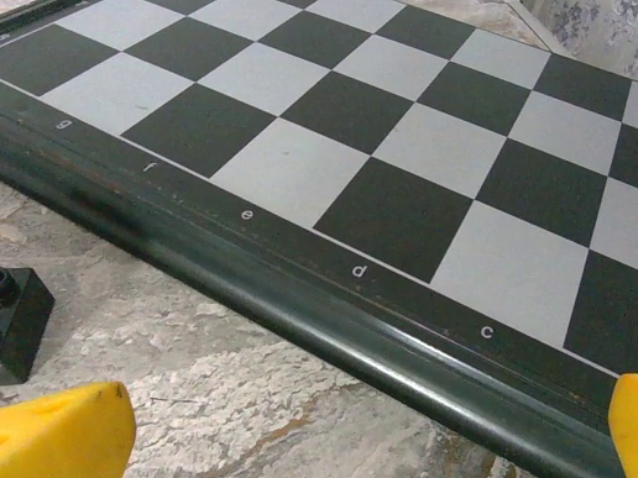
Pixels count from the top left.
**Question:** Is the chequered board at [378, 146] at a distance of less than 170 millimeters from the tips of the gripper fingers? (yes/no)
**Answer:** Yes.

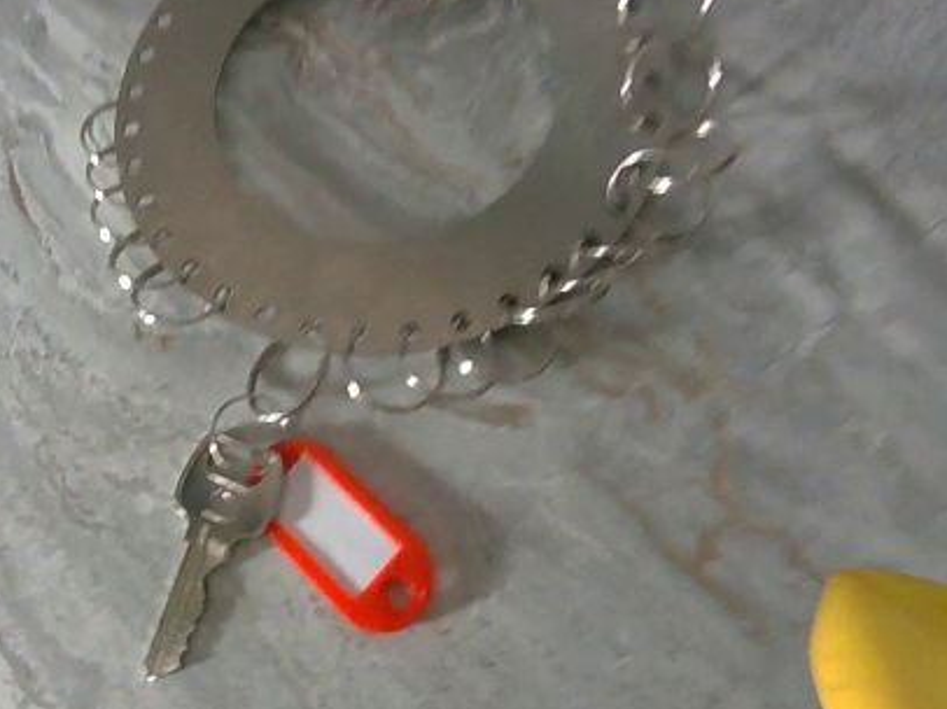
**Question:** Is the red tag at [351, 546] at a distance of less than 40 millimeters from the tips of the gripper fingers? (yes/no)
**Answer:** No.

